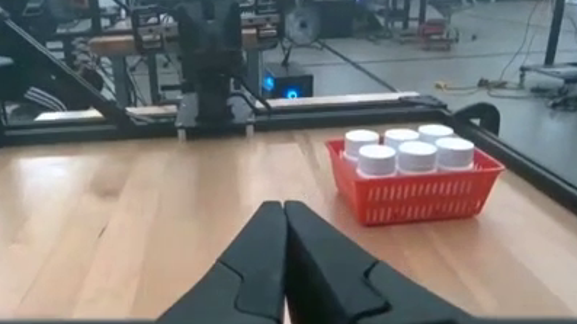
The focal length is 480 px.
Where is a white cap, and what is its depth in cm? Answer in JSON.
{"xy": [375, 156], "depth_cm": 46.1}
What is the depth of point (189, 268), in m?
0.424
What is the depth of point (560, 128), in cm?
331.2
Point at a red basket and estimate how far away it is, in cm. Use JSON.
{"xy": [397, 199], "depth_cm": 46.0}
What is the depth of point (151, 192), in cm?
57.6
